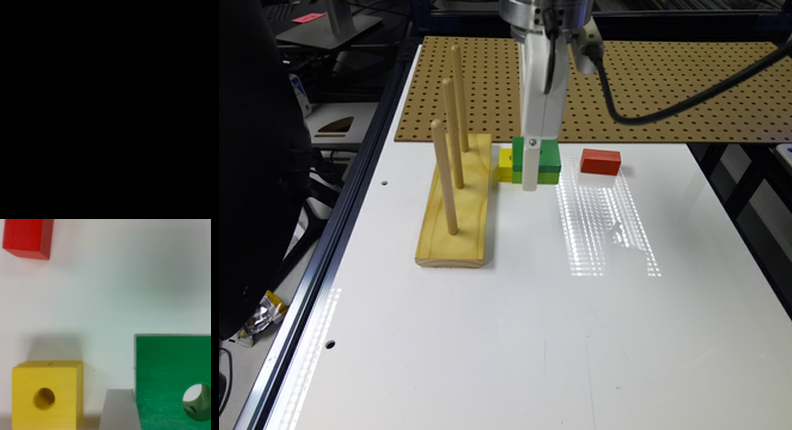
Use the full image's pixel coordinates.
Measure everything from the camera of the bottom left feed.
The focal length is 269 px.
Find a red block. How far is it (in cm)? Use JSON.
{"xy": [28, 236], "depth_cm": 19.9}
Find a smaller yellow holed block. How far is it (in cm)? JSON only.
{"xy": [46, 394], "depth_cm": 21.4}
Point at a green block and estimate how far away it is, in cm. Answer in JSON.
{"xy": [199, 373], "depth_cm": 10.9}
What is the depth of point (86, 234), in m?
0.225
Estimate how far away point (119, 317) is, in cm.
22.7
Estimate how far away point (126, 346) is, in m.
0.227
